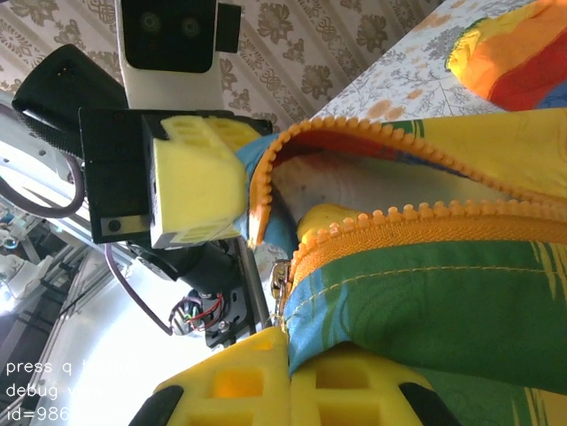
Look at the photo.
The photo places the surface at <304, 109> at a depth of 72.2 centimetres.
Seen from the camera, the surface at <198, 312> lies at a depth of 46.6 centimetres.
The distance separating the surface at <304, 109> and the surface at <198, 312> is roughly 46.1 centimetres.
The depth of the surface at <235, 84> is 66.8 centimetres.
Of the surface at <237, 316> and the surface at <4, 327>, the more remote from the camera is the surface at <4, 327>.
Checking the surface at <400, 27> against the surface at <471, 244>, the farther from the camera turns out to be the surface at <400, 27>.
